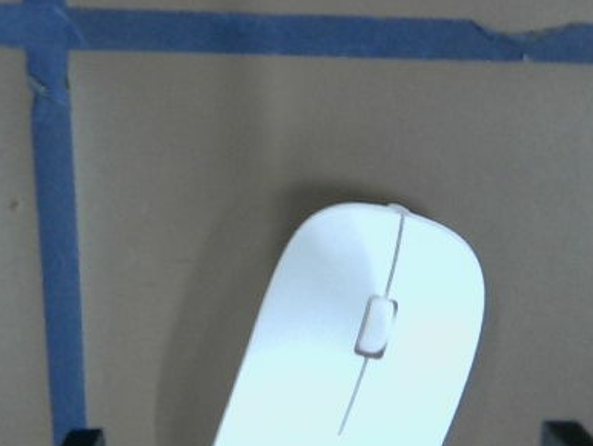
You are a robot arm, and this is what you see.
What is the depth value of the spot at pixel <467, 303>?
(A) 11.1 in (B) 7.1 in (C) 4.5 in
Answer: B
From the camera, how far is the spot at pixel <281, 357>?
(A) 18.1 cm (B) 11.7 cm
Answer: A
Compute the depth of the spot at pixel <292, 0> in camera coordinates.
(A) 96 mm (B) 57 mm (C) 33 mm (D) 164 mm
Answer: D
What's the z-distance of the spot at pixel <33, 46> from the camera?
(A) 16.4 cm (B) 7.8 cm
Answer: A
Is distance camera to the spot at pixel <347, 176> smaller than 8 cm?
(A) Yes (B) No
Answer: B
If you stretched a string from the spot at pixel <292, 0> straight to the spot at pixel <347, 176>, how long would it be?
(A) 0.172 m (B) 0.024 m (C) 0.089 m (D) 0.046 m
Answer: D
